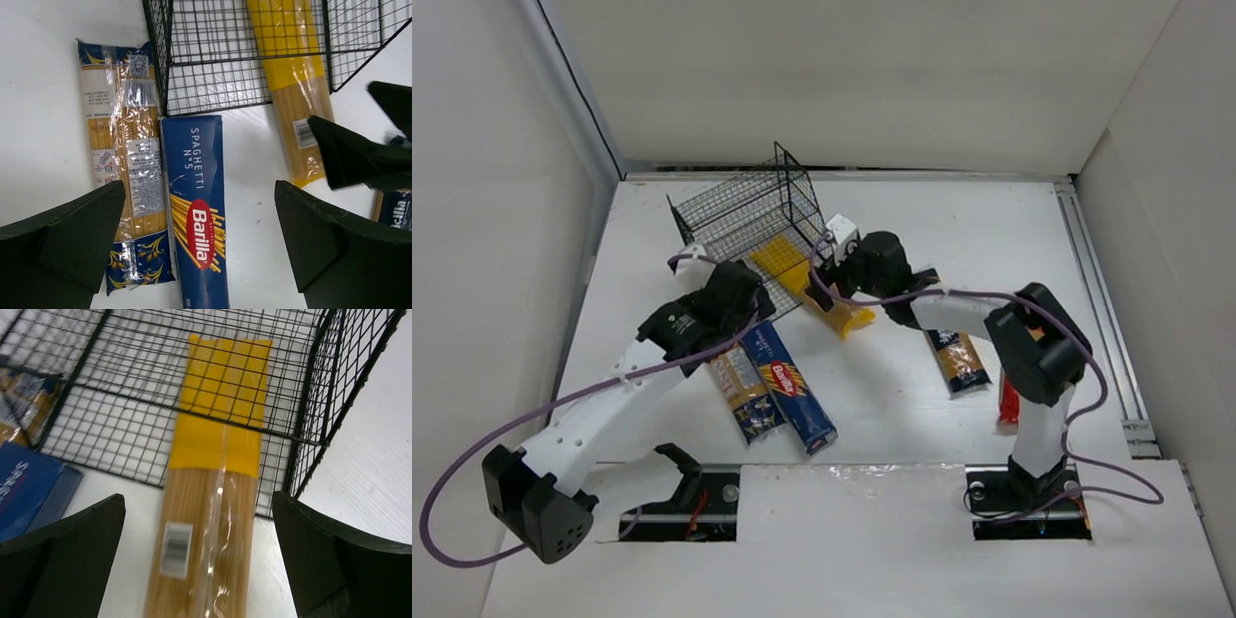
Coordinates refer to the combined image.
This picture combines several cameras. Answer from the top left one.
**Question:** Could you check if the blue box @ 196,213 is closer to the camera than 60 cm?
**Answer:** Yes.

**Question:** So how far away from us is pixel 208,116 in this picture (cm)?
**Answer:** About 29.1 cm.

**Question:** how far away is pixel 249,206 from the camera in this shot
(Unit: cm)
**Answer:** About 35.4 cm.

**Question:** How long would a straight line from pixel 154,67 to the blue box @ 196,213 be (cm)?
**Answer:** About 17.8 cm.

**Question:** How far away does pixel 289,18 sit from the point where this was shot (cm)?
**Answer:** About 30.9 cm.

**Question:** Estimate how far pixel 245,78 lies from pixel 183,283 in the physical scene. (Unit: cm)
**Answer:** About 26.8 cm.

**Question:** Checking: how far is pixel 183,283 from my camera right now (cm)?
**Answer:** About 29.7 cm.

